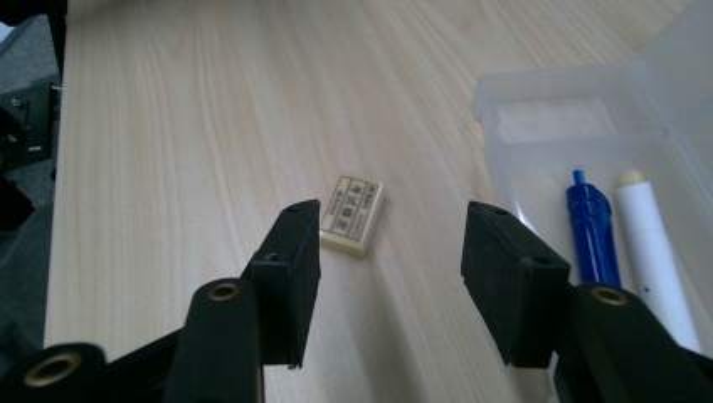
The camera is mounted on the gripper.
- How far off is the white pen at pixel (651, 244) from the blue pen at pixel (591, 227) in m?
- 0.021 meters
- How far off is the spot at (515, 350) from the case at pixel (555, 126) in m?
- 0.146 meters
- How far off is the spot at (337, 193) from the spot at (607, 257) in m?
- 0.111 meters
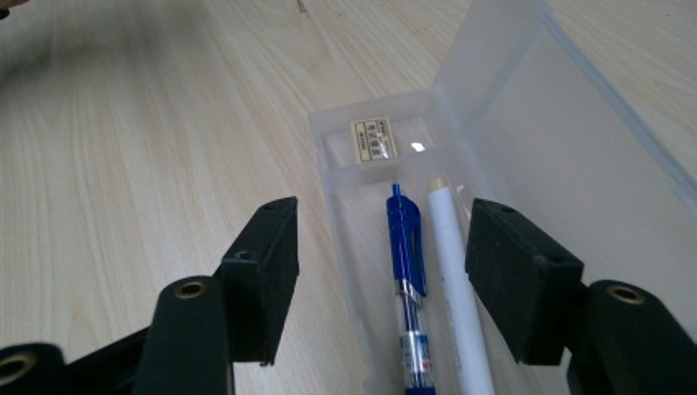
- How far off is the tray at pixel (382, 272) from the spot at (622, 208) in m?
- 0.099 meters
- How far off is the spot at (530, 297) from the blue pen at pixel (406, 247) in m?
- 0.096 meters
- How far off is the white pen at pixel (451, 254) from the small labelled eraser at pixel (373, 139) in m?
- 0.076 meters
